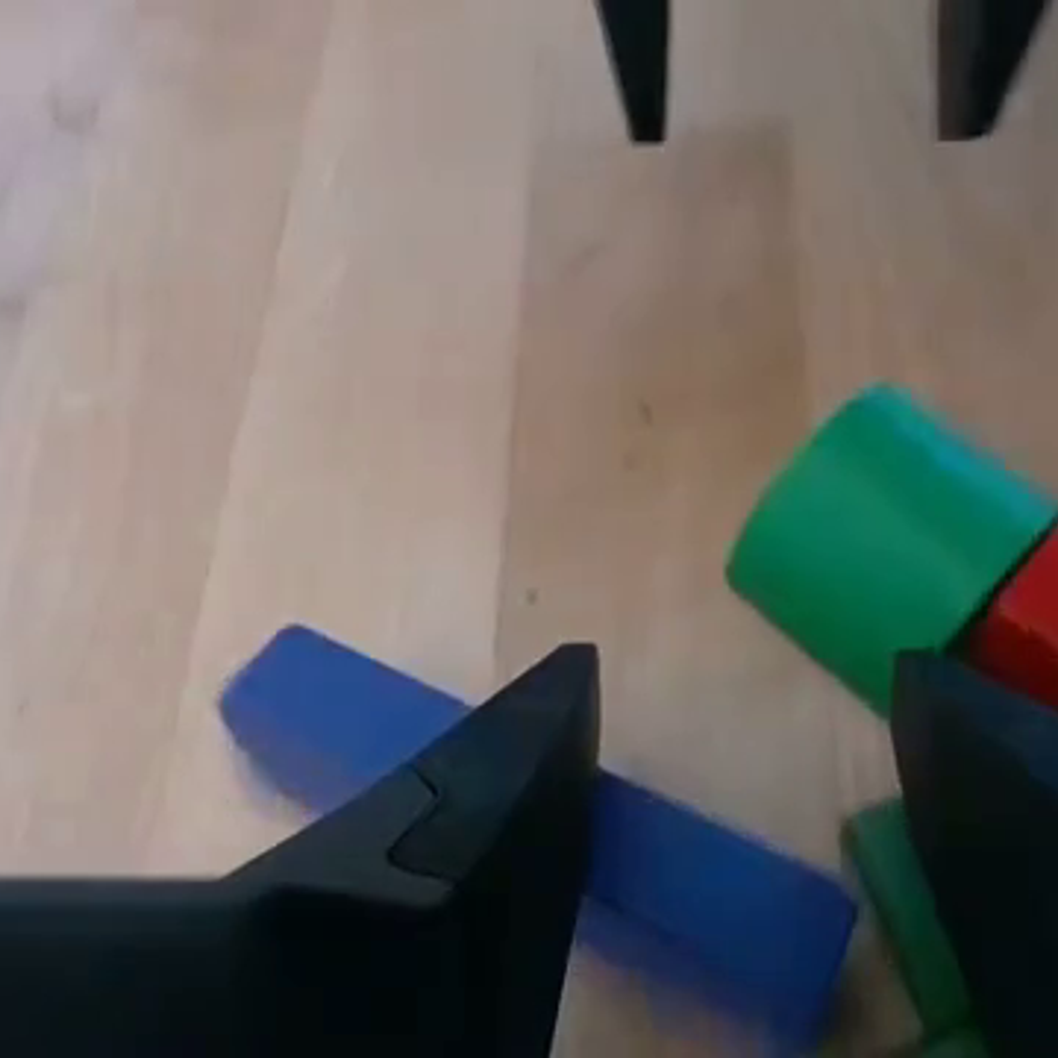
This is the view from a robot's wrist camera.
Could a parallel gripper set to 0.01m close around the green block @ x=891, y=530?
no
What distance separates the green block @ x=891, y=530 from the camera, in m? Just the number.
0.118
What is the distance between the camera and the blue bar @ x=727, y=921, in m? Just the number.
0.097
